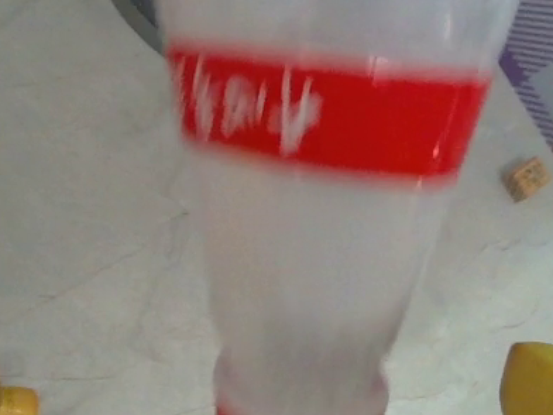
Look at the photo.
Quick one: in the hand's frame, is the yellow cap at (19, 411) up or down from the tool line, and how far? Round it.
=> Down by 4 inches.
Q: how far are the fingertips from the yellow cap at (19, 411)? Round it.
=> Roughly 6 inches.
